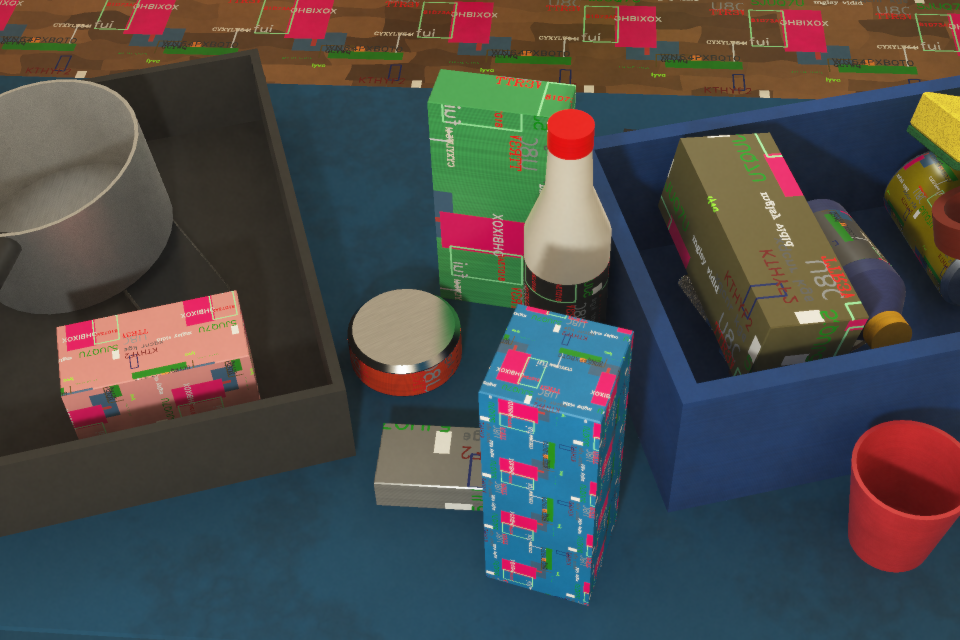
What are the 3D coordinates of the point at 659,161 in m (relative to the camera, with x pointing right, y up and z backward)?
(0.137, 0.121, -1.018)

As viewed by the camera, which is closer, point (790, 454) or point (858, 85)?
point (790, 454)

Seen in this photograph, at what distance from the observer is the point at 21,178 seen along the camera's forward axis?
1130 mm

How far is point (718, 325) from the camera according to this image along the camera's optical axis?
93.7 cm

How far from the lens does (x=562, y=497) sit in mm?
790

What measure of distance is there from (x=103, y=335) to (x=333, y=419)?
174mm

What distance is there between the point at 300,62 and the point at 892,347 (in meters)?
1.962

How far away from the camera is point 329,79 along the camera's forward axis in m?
2.602

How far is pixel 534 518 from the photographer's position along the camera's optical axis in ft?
2.680

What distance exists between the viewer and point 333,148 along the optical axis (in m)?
1.186

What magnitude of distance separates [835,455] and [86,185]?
651 mm

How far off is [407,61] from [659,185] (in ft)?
5.487

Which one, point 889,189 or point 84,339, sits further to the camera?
point 889,189

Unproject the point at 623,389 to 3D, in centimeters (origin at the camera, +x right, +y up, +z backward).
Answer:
(8.5, -4.1, -78.7)

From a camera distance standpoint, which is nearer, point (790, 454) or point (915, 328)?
point (790, 454)

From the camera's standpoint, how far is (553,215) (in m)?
0.879

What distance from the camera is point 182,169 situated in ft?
3.831
